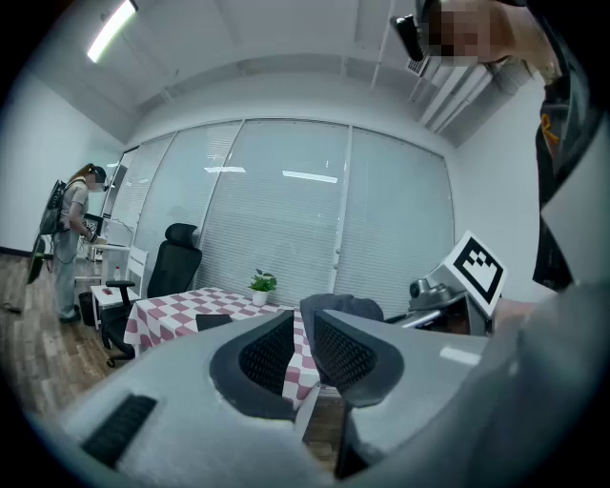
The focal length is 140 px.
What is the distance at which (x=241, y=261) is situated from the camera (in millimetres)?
1023

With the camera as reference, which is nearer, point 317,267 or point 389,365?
point 389,365

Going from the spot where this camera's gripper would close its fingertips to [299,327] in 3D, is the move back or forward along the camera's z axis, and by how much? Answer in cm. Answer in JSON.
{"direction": "forward", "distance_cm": 52.7}

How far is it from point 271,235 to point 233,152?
0.931 m

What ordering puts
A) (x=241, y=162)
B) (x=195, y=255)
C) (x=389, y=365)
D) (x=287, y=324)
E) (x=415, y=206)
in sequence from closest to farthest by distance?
1. (x=389, y=365)
2. (x=287, y=324)
3. (x=195, y=255)
4. (x=415, y=206)
5. (x=241, y=162)

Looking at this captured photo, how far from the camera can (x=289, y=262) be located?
3.301 ft

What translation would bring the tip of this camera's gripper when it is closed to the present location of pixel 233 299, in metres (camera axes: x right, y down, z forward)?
(-0.461, 0.313, 0.707)

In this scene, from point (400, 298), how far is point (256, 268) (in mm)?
1096

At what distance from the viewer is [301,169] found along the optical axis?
1108 mm

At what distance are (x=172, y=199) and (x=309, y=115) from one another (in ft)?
5.426

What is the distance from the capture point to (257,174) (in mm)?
1121

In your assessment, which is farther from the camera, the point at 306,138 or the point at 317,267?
the point at 306,138

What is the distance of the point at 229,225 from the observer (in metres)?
1.070

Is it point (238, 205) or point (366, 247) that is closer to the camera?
point (366, 247)

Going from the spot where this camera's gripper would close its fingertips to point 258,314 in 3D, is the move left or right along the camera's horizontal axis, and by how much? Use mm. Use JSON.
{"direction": "left", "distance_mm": 254}

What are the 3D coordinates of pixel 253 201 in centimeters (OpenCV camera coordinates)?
(-41.3, -32.2, 108.7)

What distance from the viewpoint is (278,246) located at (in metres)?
1.027

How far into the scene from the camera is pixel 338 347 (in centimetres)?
7.5

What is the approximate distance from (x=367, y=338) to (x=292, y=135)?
5.031 feet

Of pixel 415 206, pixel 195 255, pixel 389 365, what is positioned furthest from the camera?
pixel 415 206

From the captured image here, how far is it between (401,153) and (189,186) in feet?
6.875

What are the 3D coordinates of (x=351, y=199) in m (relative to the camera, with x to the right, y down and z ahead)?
(0.354, -0.323, 1.046)

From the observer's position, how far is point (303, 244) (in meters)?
1.020

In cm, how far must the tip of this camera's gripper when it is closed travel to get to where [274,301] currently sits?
96.0

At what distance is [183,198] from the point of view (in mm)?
1119

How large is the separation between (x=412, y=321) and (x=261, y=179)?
1.256 metres

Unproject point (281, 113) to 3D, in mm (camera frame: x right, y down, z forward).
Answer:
(-252, -1394, 1248)
